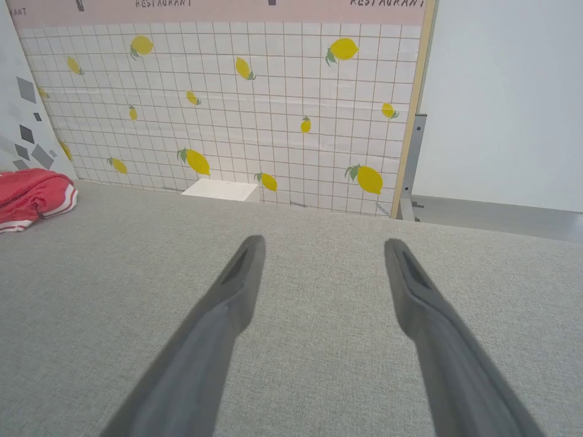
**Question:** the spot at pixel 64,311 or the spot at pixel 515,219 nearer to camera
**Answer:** The closer one is the spot at pixel 64,311.

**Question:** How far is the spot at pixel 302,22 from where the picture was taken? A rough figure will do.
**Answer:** Roughly 760 millimeters.

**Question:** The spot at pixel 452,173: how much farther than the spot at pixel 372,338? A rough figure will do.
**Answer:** It's 772 millimeters deeper.

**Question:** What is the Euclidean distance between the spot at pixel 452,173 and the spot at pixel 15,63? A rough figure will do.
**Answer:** Roughly 1594 millimeters in a straight line.

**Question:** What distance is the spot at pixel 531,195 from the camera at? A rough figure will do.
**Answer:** 993 millimeters.

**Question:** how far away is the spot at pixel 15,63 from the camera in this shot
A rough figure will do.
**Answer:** Depth: 1068 millimeters.

